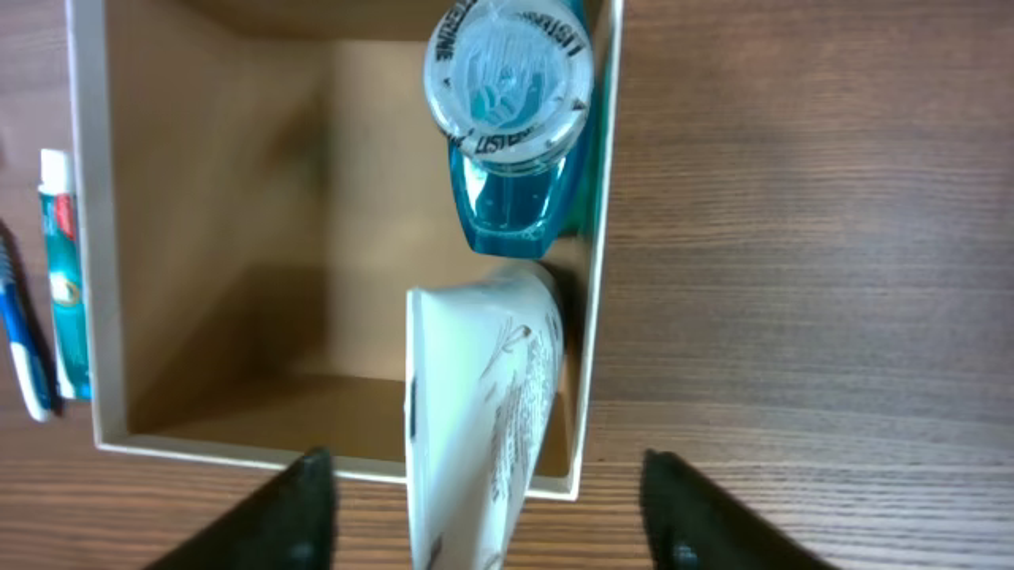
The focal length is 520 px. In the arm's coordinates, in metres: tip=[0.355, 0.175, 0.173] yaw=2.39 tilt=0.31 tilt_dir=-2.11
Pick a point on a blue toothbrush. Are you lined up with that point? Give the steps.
Blue toothbrush: pixel (29, 372)
Going straight down, the gripper lands at: (527, 306)
Gap right in the picture ≈ -0.291 m
Gap up in the picture ≈ -0.043 m
Picture right, in the arm's axes = (cos(yaw), sin(yaw)) = (cos(2.39), sin(2.39)) = (-0.731, 0.683)
Picture up, in the arm's axes = (-sin(yaw), cos(yaw)) = (-0.683, -0.731)
Move = gap right × picture right + gap up × picture up = -0.291 × (-0.731, 0.683) + (-0.043) × (-0.683, -0.731) = (0.242, -0.167) m
Goal = tip + move = (0.355, 0.175) + (0.242, -0.167) = (0.597, 0.008) m
Length of the move = √(0.242² + (-0.167)²) = 0.294 m
Lined up (within 0.02 m)? 0.294 ≥ 0.02, so no
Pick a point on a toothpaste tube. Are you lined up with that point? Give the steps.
Toothpaste tube: pixel (57, 173)
Going straight down, the gripper lands at: (527, 306)
Gap right in the picture ≈ -0.246 m
Gap up in the picture ≈ 0.070 m
Picture right, in the arm's axes = (cos(yaw), sin(yaw)) = (cos(2.39), sin(2.39)) = (-0.731, 0.683)
Picture up, in the arm's axes = (-sin(yaw), cos(yaw)) = (-0.683, -0.731)
Move = gap right × picture right + gap up × picture up = -0.246 × (-0.731, 0.683) + 0.070 × (-0.683, -0.731) = (0.132, -0.219) m
Goal = tip + move = (0.355, 0.175) + (0.132, -0.219) = (0.487, -0.044) m
Length of the move = √(0.132² + (-0.219)²) = 0.256 m
Lined up (within 0.02 m)? 0.256 ≥ 0.02, so no
